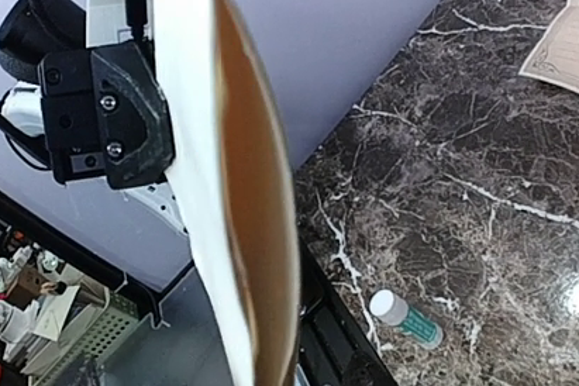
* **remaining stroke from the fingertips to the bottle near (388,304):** 19.0 centimeters
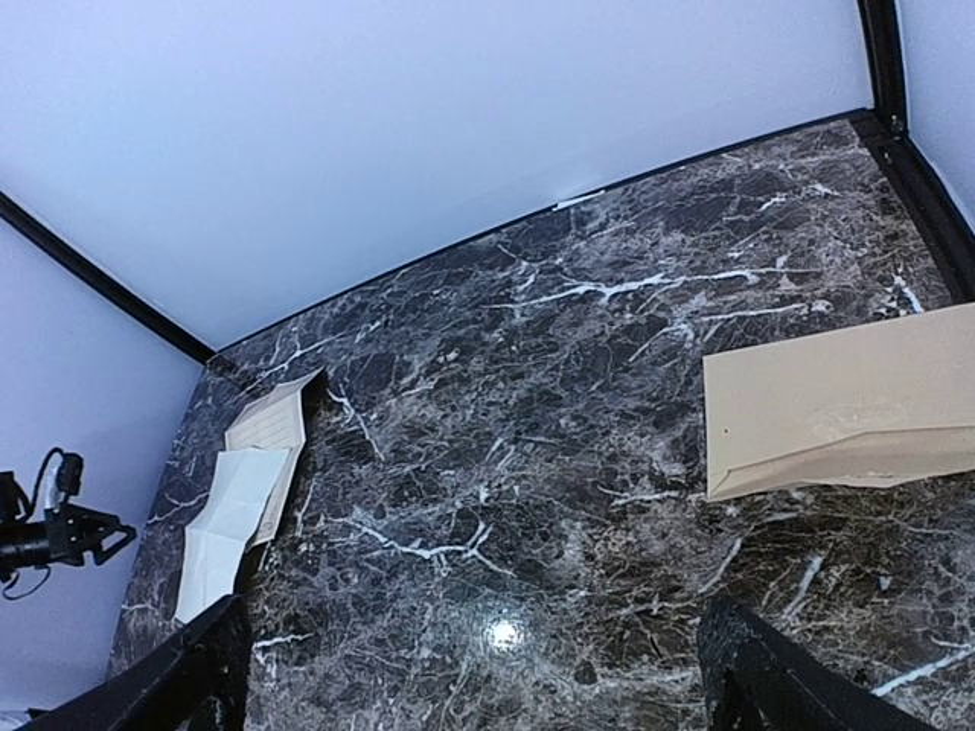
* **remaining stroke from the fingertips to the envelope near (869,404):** 17.1 centimeters
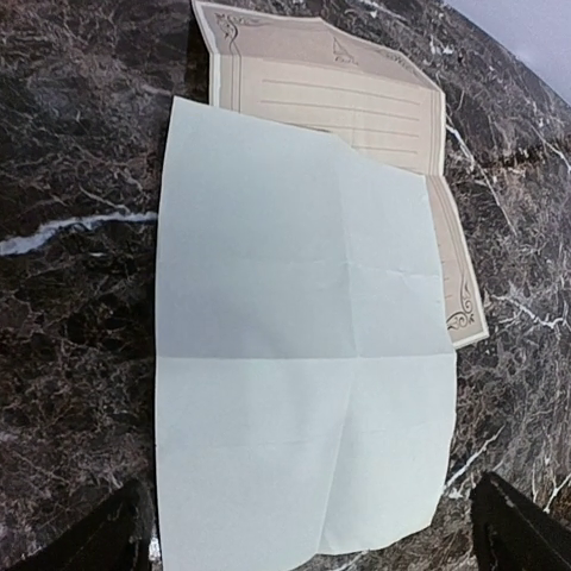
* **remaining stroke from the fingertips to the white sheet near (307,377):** 9.2 centimeters
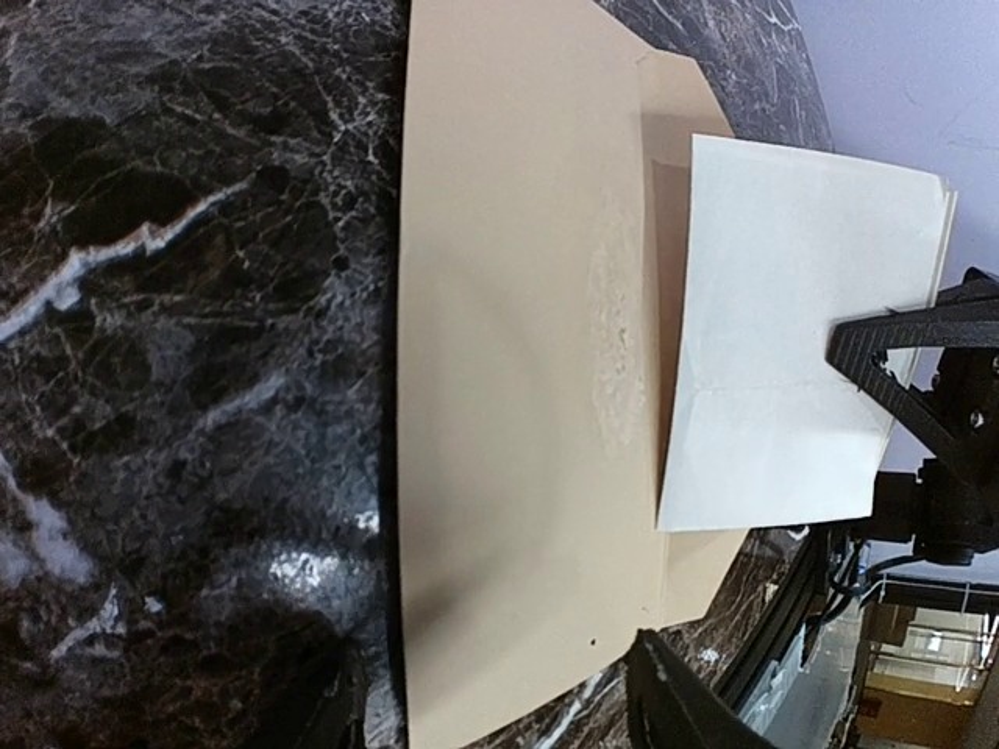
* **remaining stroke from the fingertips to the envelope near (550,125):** 8.8 centimeters
